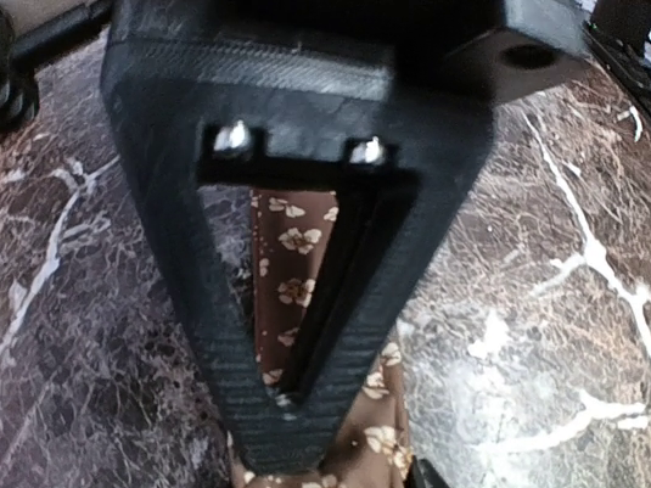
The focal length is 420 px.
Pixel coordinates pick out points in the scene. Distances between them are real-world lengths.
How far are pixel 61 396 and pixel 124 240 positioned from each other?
2.39 inches

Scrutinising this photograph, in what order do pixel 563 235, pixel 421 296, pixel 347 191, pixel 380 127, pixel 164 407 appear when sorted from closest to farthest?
pixel 380 127
pixel 347 191
pixel 164 407
pixel 421 296
pixel 563 235

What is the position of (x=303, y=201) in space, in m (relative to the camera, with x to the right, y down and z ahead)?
(-0.007, -0.013, 0.131)

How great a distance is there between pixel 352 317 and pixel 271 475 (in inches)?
1.45

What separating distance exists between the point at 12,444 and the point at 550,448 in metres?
0.163

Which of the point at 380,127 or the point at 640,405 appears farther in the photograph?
the point at 640,405

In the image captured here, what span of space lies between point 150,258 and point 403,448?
10.3cm

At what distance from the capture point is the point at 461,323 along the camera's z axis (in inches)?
5.04

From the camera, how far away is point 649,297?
0.138 meters

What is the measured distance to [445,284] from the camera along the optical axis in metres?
0.138

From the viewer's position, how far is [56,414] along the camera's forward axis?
99 millimetres

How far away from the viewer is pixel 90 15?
64mm

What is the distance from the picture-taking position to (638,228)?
163 millimetres

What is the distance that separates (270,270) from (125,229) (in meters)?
0.067

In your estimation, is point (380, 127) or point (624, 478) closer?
point (380, 127)

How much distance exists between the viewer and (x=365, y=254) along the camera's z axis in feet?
0.245

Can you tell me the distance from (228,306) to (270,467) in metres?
0.035

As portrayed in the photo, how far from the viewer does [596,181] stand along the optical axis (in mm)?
181

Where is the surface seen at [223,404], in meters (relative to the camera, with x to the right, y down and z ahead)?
(-0.018, 0.028, 0.069)

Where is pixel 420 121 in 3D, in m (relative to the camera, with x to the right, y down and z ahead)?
(0.015, -0.020, 0.064)

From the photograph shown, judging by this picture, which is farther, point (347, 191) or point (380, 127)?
point (347, 191)

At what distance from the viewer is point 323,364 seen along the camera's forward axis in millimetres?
74

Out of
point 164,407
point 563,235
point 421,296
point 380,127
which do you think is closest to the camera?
point 380,127
